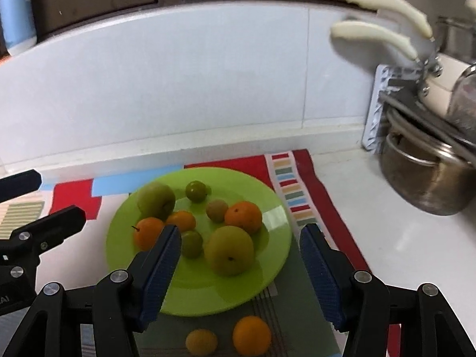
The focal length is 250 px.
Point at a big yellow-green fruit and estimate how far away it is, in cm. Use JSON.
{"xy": [229, 252], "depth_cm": 21.9}
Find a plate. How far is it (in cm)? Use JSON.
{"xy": [197, 291], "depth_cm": 21.4}
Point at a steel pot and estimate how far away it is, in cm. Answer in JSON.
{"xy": [442, 186], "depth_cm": 25.6}
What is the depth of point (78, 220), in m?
0.127
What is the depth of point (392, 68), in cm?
32.6
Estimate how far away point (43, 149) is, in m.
0.334
